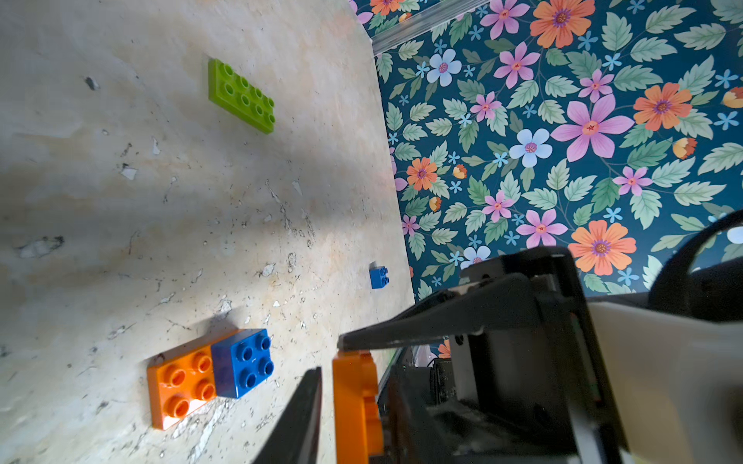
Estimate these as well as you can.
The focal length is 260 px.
The span of the lime-green brick at (241, 94) from edge to edge is 3.1 centimeters.
The z-distance from the camera to the lime-green brick at (241, 94) is 22.9 centimeters.
The blue square brick at (241, 362) sits 16.6 centimeters from the camera.
